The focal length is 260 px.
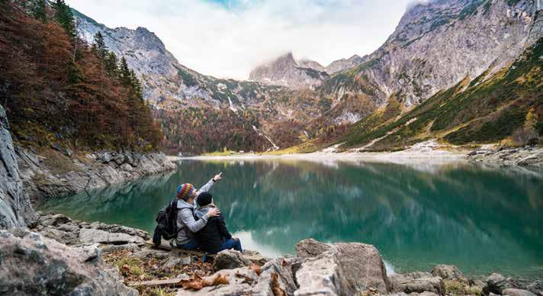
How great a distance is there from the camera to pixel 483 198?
3206cm

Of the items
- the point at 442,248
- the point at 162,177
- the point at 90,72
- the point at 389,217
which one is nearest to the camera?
the point at 442,248

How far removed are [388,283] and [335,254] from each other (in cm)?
553

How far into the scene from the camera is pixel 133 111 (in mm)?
59000

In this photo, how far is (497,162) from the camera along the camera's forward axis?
69.7 metres

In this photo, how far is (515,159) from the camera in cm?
6494

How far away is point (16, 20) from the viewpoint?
95.5ft

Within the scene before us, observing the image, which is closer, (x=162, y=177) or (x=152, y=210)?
(x=152, y=210)

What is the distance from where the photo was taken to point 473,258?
16219 millimetres

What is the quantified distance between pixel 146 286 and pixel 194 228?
2539 millimetres

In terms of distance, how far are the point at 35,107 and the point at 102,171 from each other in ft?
39.6

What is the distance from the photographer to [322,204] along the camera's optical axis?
3547 centimetres

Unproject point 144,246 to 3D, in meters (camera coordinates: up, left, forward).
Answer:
(-4.15, 5.33, 10.76)

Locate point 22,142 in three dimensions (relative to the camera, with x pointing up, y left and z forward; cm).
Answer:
(62, 2704, 2781)

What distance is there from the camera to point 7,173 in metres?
13.1

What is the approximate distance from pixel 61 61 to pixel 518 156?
10021cm

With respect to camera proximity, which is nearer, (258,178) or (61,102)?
(61,102)

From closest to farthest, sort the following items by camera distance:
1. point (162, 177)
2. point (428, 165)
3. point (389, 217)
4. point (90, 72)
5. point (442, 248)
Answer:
point (442, 248), point (389, 217), point (90, 72), point (162, 177), point (428, 165)

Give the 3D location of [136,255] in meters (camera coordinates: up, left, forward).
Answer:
(-3.87, 4.86, 9.19)

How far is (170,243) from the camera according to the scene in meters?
9.55

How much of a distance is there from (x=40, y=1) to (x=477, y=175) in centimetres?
8548

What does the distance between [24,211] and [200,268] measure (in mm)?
12454

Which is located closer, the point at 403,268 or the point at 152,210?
the point at 403,268
